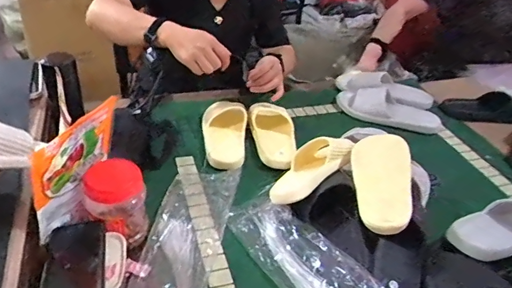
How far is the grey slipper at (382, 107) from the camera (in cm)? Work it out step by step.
Edge pixels: (335, 97), (440, 119)
Physical size across the view ≈ 28.7 cm
Apparent size = √((440 - 335)² + (119 - 97)²) = 107 px
Focal length ≈ 430 px
Depth = focal length · physical size / apparent size = 430 · 28.7 / 107 = 115.3 cm
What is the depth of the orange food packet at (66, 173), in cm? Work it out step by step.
Edge pixels: (115, 96), (41, 244)
Physical size across the view ≈ 25.5 cm
Apparent size = √((115 - 41)² + (244 - 96)²) = 165 px
Depth = focal length · physical size / apparent size = 430 · 25.5 / 165 = 66.5 cm
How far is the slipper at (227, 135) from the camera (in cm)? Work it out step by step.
Edge pixels: (224, 100), (224, 169)
Physical size across the view ≈ 15.8 cm
Apparent size = 169 - 100 = 69 px
Depth = focal length · physical size / apparent size = 430 · 15.8 / 69 = 98.5 cm
